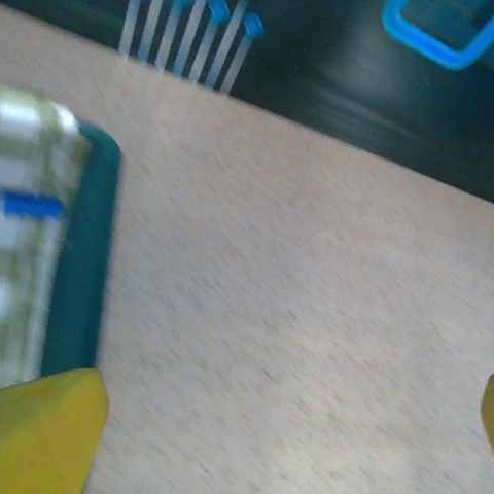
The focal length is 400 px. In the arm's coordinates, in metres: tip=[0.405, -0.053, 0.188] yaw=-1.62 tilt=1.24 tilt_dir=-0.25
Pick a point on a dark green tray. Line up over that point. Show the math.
Dark green tray: pixel (79, 268)
Where the gripper would land: below the picture
Error right in the picture ≈ -0.066 m
Error up in the picture ≈ 0.123 m
Picture right, in the arm's axes = (cos(yaw), sin(yaw)) = (cos(-1.62), sin(-1.62)) = (-0.049, -0.999)
Picture up, in the arm's axes = (-sin(yaw), cos(yaw)) = (0.999, -0.049)
Move = error right × picture right + error up × picture up = -0.066 × (-0.049, -0.999) + 0.123 × (0.999, -0.049) = (0.126, 0.060) m
Goal = tip + move = (0.405, -0.053) + (0.126, 0.060) = (0.531, 0.007) m
Length of the move = √(0.126² + 0.060²) = 0.140 m
Lined up to begin with (within 0.02 m)? 0.140 ≥ 0.02, so no
